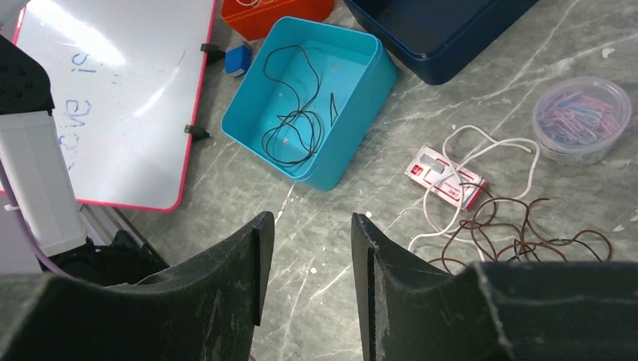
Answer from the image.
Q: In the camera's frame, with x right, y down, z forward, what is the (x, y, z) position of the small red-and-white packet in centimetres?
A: [10.5, -1.0, 33.1]
